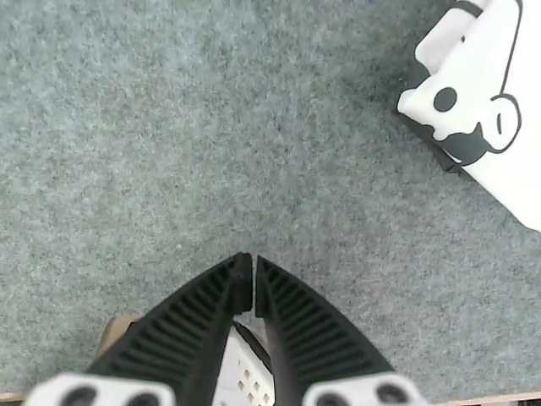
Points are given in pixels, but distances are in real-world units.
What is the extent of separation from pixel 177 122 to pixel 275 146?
5.6 cm

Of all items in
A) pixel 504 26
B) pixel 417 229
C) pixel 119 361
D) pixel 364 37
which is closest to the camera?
pixel 119 361

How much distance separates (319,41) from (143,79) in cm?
9.6

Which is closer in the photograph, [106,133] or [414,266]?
[106,133]

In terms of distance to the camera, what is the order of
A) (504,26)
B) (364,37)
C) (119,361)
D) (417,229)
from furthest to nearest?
(417,229), (364,37), (504,26), (119,361)

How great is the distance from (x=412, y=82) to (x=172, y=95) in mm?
123

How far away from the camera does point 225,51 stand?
20.2cm

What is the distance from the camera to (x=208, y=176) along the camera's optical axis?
0.218 meters

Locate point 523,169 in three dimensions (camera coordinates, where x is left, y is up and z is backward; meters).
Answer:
(-0.121, 0.017, -0.190)

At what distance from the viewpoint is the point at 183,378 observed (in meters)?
0.080

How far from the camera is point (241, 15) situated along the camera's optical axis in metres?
0.198

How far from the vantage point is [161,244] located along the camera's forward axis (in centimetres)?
22.6

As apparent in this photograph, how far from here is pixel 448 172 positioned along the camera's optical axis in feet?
0.723

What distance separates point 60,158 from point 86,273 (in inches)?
2.73

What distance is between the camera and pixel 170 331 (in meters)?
0.093

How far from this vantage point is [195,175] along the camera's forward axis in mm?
217

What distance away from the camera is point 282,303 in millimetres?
108

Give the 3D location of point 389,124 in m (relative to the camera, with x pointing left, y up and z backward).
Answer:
(-0.063, 0.045, -0.217)

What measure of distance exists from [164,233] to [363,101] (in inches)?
5.41

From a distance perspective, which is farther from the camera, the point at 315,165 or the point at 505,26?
the point at 315,165

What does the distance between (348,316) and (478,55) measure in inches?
6.46

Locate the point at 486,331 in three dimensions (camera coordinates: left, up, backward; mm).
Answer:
(-138, -85, -254)

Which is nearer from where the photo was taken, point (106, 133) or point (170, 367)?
point (170, 367)
